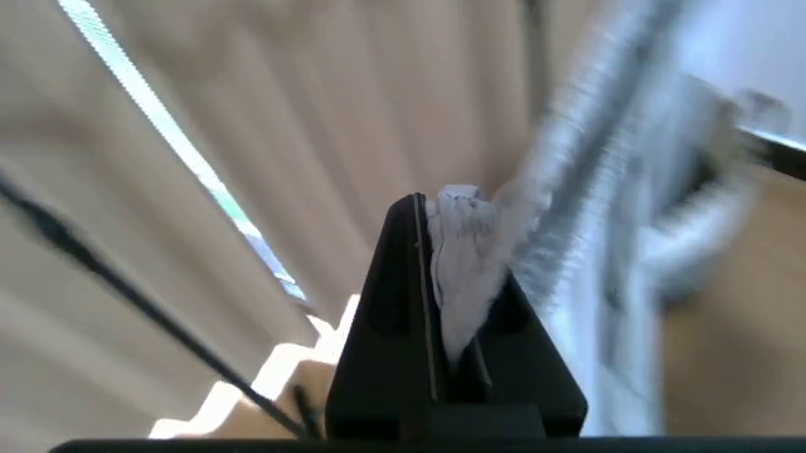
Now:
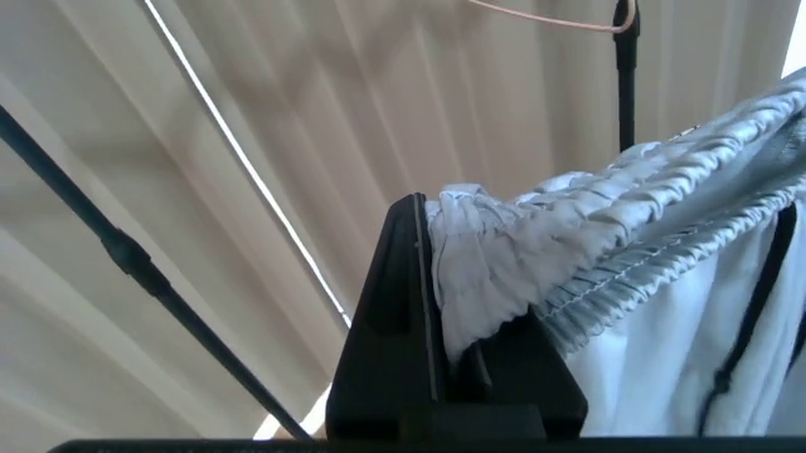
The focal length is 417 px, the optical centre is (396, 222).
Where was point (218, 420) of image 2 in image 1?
[166, 399]
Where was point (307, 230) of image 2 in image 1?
[242, 199]
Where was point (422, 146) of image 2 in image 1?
[352, 108]
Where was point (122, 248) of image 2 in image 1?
[47, 228]
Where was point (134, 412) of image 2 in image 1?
[71, 401]
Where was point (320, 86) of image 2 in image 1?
[242, 48]
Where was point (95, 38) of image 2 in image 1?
out of view
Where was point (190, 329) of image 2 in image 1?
[130, 302]
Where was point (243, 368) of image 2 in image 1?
[190, 337]
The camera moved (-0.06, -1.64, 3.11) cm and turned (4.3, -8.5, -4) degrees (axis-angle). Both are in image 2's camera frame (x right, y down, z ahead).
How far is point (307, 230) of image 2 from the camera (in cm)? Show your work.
In image 1: (242, 199)
Lens distortion: small
Corrected for the turn = (242, 199) rotated by (-4.3, 8.5, 4) degrees = (310, 223)
Disparity in y = 223 - 230 = -7 px, too small to triangulate
Depth by eye ≈ 85.3 cm
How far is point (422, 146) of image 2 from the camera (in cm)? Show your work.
In image 1: (352, 108)
Lens distortion: small
Corrected for the turn = (352, 108) rotated by (-4.3, 8.5, 4) degrees = (421, 141)
Disparity in y = 141 - 146 = -5 px, too small to triangulate
Depth by eye ≈ 84.0 cm
